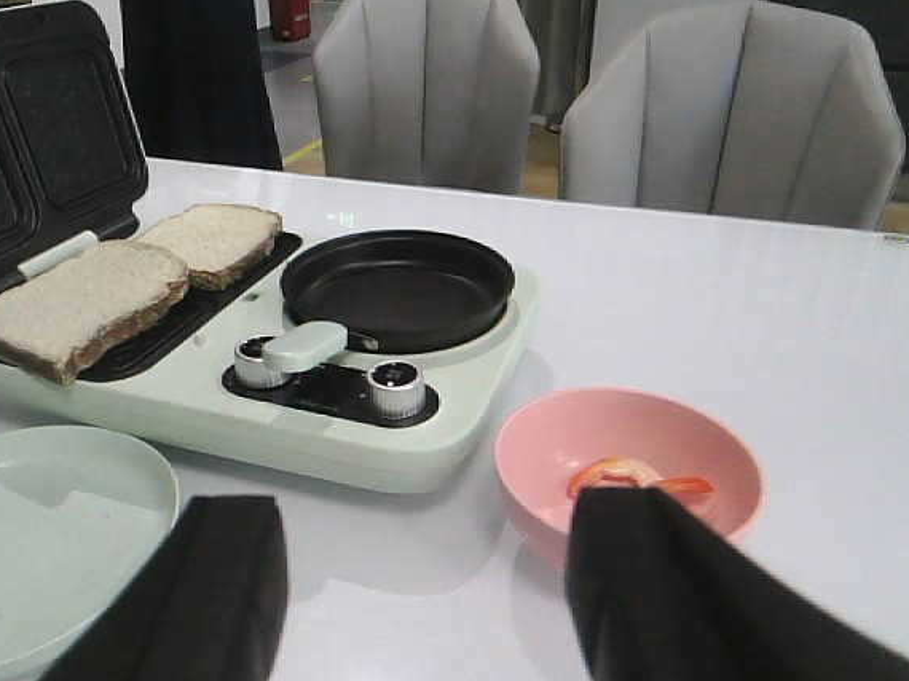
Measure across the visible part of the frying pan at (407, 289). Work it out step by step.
Physical size ~ 15.5 cm
Opposite edges: (283, 291), (511, 291)
Size in pixels = 511 - 283 = 228 px
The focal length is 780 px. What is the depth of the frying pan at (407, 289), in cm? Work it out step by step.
Distance from the camera = focal length * physical size / size in pixels = 780 * 15.5 / 228 = 53.0 cm
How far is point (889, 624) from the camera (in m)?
0.387
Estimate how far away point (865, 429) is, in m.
0.525
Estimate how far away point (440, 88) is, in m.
1.786
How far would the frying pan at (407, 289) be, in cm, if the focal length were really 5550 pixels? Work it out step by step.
Distance from the camera = focal length * physical size / size in pixels = 5550 * 15.5 / 228 = 377.3 cm
